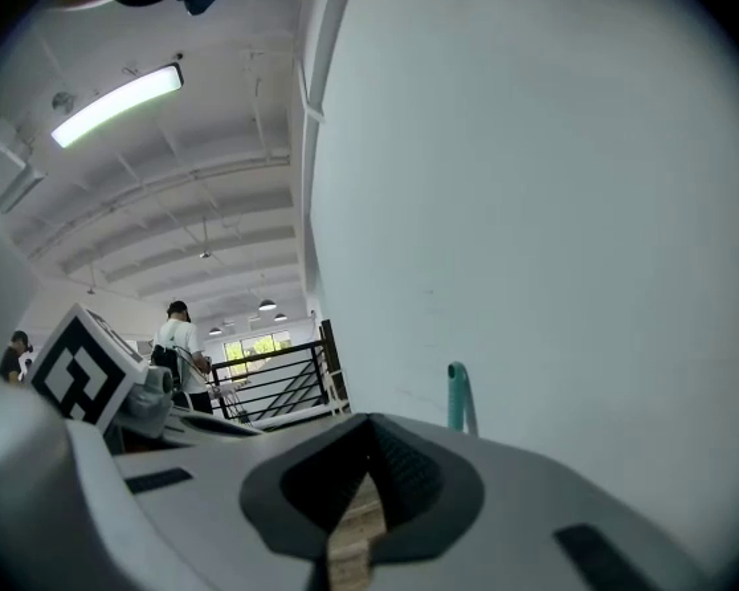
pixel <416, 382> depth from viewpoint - 39.0 cm
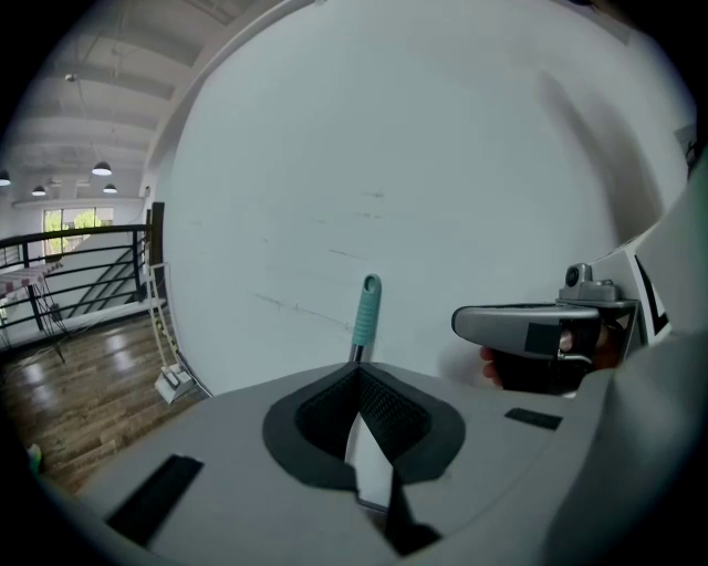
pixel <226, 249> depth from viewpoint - 36.0 cm
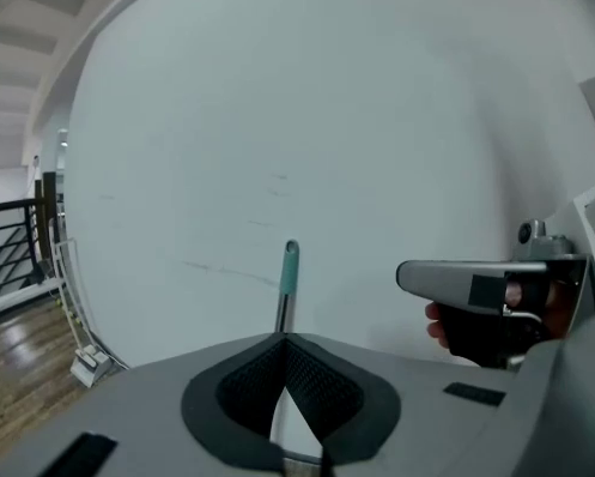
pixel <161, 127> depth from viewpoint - 34.0 cm
